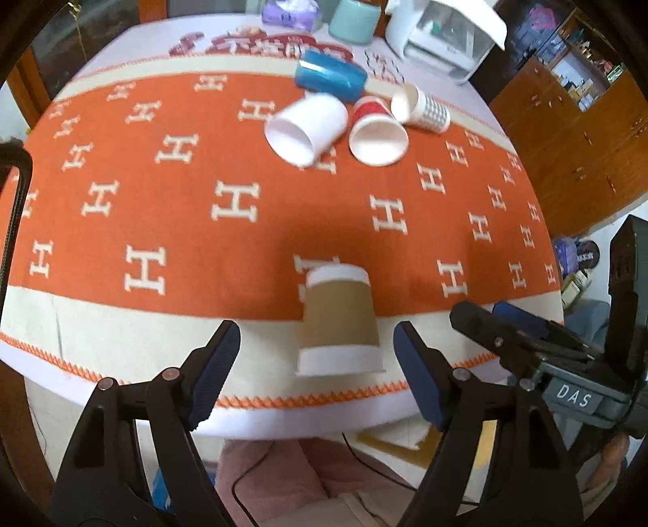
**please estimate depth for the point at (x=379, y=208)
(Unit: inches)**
11.6

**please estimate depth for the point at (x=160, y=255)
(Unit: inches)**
8.4

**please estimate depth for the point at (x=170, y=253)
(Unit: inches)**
8.5

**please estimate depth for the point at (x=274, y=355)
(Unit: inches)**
8.4

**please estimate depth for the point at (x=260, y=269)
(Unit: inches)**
9.3

